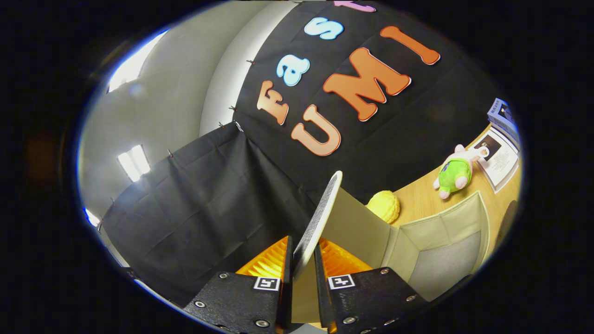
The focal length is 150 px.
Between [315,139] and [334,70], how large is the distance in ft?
1.570

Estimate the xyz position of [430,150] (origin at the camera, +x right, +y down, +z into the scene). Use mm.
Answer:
(599, -123, 509)

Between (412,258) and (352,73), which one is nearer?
(412,258)

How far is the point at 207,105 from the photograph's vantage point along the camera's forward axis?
1523mm

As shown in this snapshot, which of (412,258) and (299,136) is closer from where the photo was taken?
(412,258)

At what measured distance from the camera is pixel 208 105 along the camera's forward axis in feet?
4.991

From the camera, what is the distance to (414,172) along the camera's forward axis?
0.615 metres

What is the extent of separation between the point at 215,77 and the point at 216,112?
505 millimetres

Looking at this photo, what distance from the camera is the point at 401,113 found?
0.518m

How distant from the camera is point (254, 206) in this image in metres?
0.982

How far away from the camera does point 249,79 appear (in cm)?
91.3

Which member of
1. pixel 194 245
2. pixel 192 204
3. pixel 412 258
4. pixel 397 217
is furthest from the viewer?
pixel 192 204

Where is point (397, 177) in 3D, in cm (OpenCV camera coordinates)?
(50.8, 2.6, 68.7)

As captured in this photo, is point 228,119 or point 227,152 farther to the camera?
point 228,119

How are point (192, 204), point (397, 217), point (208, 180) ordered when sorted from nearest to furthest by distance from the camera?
1. point (397, 217)
2. point (192, 204)
3. point (208, 180)

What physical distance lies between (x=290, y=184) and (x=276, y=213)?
0.900ft

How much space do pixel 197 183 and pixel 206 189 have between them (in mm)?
100

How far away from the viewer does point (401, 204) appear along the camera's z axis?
56.0 centimetres

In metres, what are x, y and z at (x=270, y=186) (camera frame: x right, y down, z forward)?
(-0.225, 0.115, 1.097)

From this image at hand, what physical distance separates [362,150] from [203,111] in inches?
84.92

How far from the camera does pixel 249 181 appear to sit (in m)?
1.067

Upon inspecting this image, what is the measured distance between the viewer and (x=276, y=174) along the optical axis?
115.7 centimetres

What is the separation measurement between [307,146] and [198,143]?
921 millimetres
